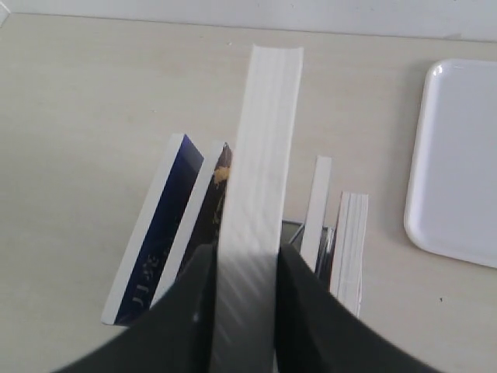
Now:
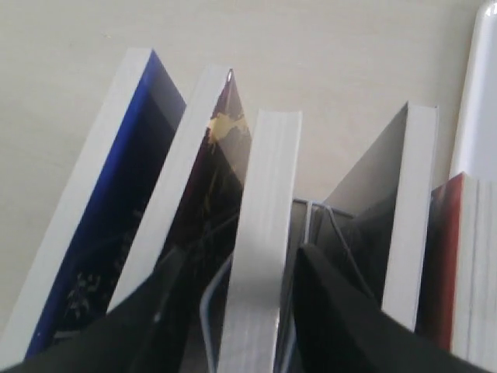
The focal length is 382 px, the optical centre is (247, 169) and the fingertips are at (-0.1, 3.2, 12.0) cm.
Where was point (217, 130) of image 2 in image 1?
[219, 176]
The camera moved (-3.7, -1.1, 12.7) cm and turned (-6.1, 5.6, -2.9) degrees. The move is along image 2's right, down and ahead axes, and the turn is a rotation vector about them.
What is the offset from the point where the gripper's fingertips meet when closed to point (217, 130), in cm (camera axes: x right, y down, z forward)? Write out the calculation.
Same point in image 1: (219, 176)
Lens distortion: small
With the camera's turn undone = (219, 176) rotated by (6.1, -5.6, 2.9) degrees = (182, 133)
Disparity in x = 182 − 217 = -35 px
Pixels from centre = 182 − 247 = -65 px
Depth = (focal length × move right − pixels from centre × move ahead) ÷ disparity = (382 × (-3.7) − (-65) × 12.7) ÷ (-35) = (-1413.4 − (-825.5)) ÷ (-35) = -587.9 ÷ (-35) = 16.8 cm
Right of the camera = (x − centre x) × depth ÷ focal length = (217 − 247) × 16.8 ÷ 382 = -1.3 cm
Down from the camera = (y − centre y) × depth ÷ focal length = (130 − 169) × 16.8 ÷ 382 = -1.7 cm
Offset = (right, down, depth) − fingertips = (-1.3, -1.7, 16.8) − (-0.1, 3.2, 12.0) = (-1.2, -4.9, 4.8) cm
Between the fingers? no
